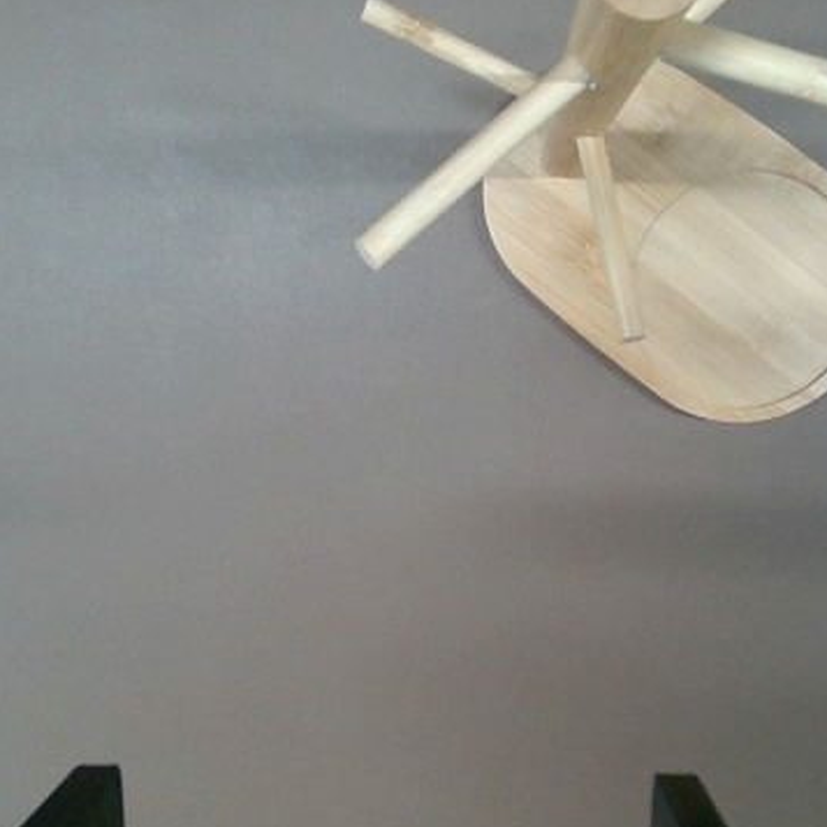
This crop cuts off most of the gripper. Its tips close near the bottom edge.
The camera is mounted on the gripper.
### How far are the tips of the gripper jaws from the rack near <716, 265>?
Approx. 375 mm

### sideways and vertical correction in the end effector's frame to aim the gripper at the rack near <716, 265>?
150 mm right; 147 mm up

